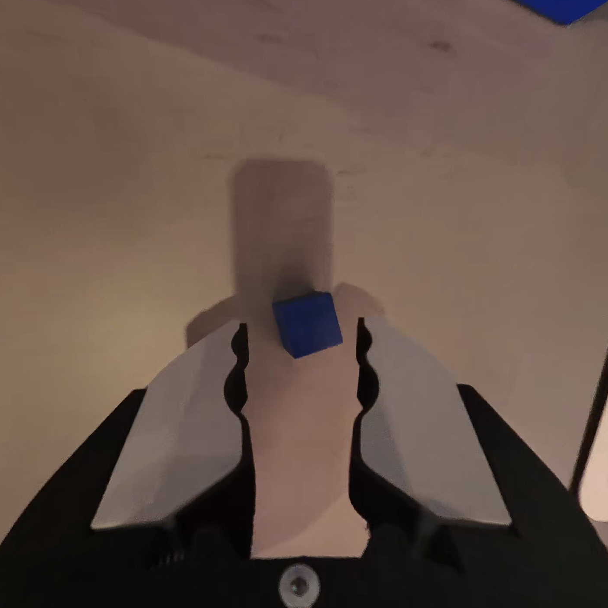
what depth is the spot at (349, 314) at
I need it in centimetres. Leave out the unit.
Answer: 19.4
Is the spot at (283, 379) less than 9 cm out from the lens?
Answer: No.
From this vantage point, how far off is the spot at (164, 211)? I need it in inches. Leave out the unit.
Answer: 6.7
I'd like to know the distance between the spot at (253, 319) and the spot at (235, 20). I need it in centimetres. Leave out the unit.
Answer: 13.4
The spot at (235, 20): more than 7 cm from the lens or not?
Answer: Yes.
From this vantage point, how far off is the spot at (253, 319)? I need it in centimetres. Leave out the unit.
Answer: 18.2
